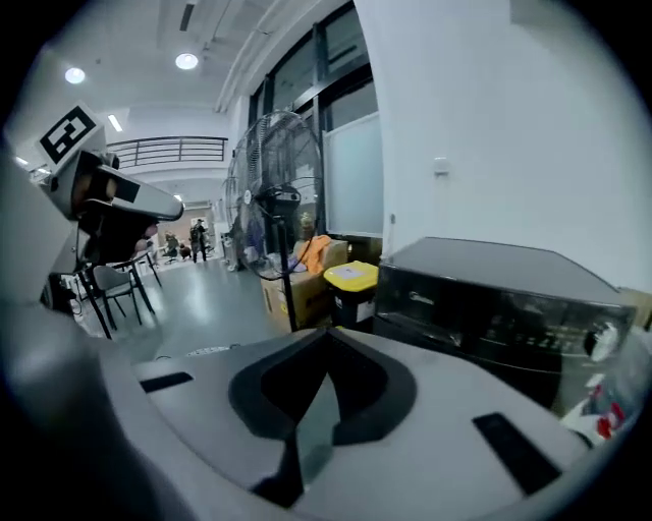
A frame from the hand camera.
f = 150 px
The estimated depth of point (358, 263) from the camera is 124.6 centimetres.
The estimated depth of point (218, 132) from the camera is 328.7 centimetres.
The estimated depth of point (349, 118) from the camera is 137.0 centimetres.
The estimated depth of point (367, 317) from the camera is 101.6 centimetres.
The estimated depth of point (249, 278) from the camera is 251.5 centimetres.
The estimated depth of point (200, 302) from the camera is 169.8 centimetres.
